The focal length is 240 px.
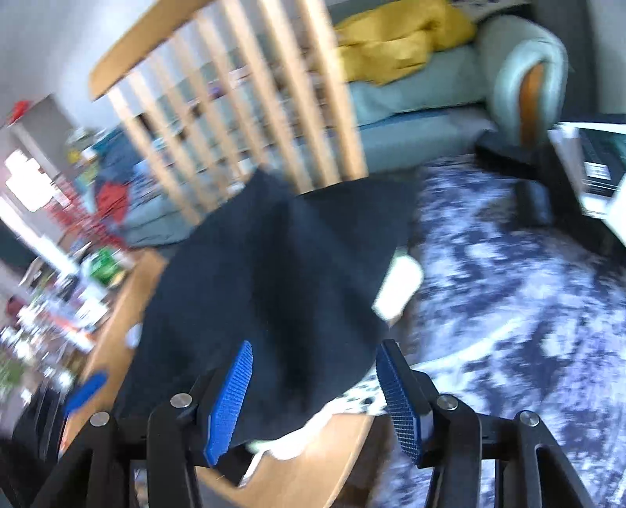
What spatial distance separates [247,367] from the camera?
99mm

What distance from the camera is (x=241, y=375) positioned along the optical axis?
89mm

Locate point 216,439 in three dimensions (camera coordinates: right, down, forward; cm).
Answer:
(-2.9, 5.5, 5.5)

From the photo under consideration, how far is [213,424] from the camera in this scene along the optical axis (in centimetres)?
5.6

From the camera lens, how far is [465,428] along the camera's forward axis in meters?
0.048

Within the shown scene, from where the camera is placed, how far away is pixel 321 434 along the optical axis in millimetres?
237

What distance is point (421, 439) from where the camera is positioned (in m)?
0.052

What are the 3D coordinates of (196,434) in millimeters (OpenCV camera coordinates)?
(-33, 51, 50)

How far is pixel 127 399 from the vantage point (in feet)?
0.485

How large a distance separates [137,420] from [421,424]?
0.284 feet

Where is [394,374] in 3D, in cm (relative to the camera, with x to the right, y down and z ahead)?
(3.0, 4.4, 8.0)

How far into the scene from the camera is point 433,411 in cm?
5.9

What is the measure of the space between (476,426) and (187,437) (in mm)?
83

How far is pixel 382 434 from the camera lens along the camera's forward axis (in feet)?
0.744
